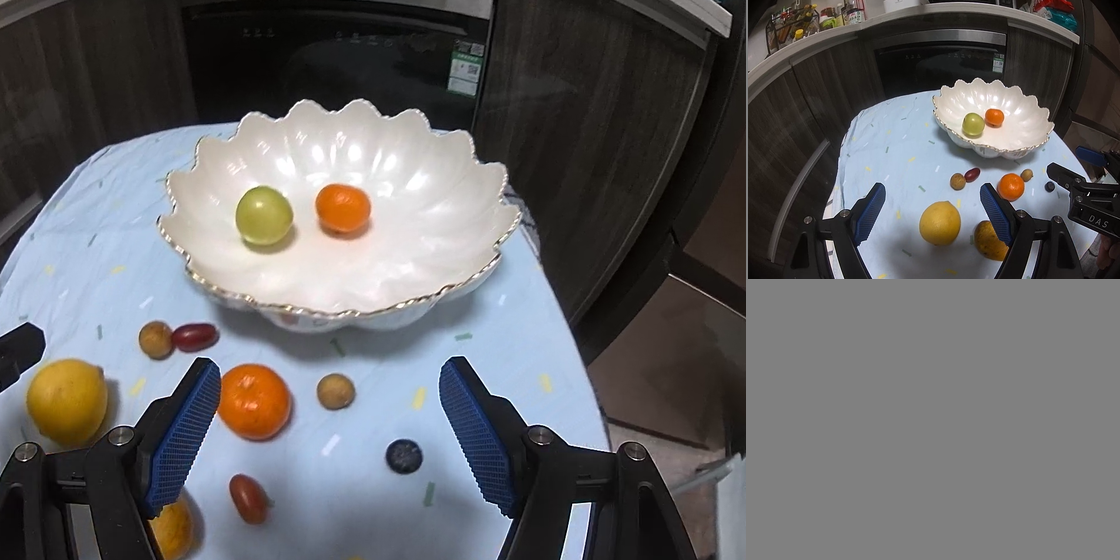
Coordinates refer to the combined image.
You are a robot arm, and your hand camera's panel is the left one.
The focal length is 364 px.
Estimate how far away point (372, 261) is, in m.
0.294
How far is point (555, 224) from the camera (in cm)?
52.7
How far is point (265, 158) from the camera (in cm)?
35.9
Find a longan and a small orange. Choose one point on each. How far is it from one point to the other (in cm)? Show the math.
Longan: pixel (335, 391), depth ~ 20.6 cm
Small orange: pixel (343, 209), depth ~ 29.0 cm
Gap across the image ~ 11.9 cm
Depth gap = 29.0 - 20.6 = 8.4 cm
Straight-line distance = sqrt(gap across the image**2 + depth gap**2) = sqrt(11.9**2 + 8.4**2) = 14.6 cm
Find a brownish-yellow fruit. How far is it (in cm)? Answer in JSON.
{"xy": [172, 530], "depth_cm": 13.2}
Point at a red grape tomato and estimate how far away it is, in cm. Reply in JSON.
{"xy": [195, 336], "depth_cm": 23.8}
